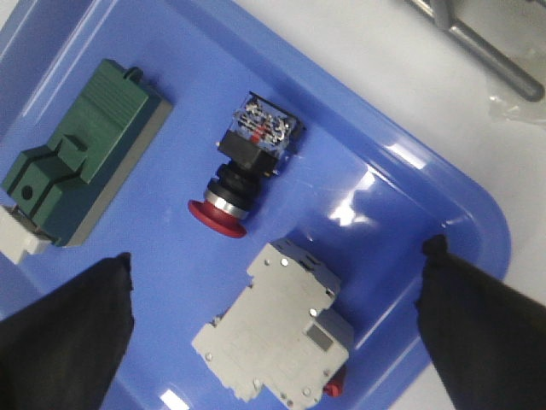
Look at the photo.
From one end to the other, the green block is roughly 11.1 cm.
